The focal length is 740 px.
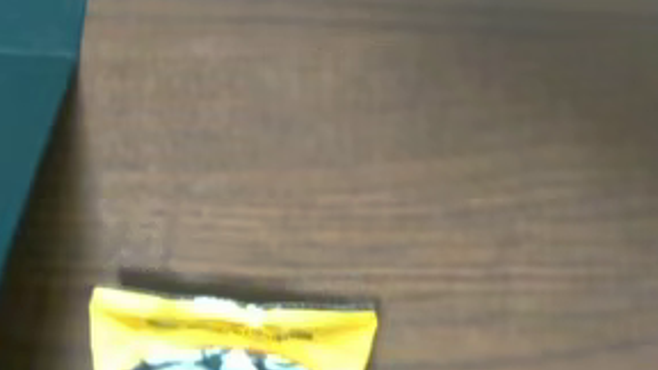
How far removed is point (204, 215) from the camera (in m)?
0.311

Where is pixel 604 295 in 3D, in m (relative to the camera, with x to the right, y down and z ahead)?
(0.109, 0.044, 0.313)

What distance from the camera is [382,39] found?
13.03 inches

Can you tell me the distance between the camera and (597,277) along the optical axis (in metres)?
0.314

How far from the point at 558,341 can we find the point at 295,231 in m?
0.113

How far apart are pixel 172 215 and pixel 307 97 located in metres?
0.078

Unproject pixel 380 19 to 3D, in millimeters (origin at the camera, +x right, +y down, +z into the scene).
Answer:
(22, -74, 332)

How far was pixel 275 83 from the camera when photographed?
324 mm

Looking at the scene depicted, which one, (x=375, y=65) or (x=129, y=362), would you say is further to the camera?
(x=375, y=65)

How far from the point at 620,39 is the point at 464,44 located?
2.63 inches

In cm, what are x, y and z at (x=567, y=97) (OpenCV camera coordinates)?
(10.1, -3.8, 32.9)

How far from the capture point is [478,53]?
0.332 meters

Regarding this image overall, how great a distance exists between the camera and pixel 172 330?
27.9 centimetres

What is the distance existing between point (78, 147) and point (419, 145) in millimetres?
147

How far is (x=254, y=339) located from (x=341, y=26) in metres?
0.142

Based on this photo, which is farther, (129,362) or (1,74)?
(1,74)

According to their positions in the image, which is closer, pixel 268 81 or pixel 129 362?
pixel 129 362

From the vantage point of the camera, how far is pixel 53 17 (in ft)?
1.065

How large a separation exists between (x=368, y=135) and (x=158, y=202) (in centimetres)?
9.4

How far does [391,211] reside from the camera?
315 mm

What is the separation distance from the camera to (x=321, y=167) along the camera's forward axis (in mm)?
318
